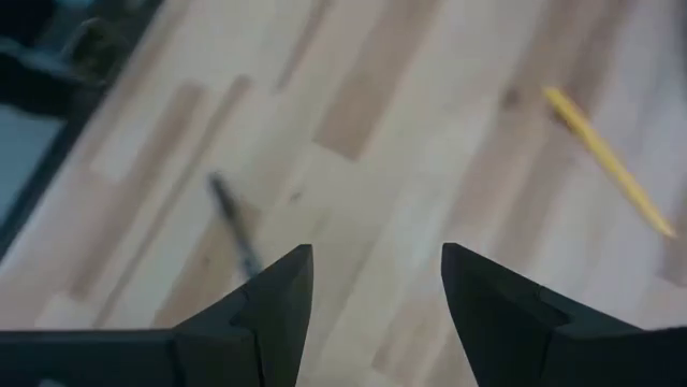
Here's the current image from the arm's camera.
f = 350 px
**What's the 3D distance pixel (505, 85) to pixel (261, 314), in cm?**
around 32.4 cm

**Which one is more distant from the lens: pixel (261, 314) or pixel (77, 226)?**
pixel (77, 226)

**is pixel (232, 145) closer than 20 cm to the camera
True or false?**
false

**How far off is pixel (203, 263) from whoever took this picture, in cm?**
around 29.7 cm

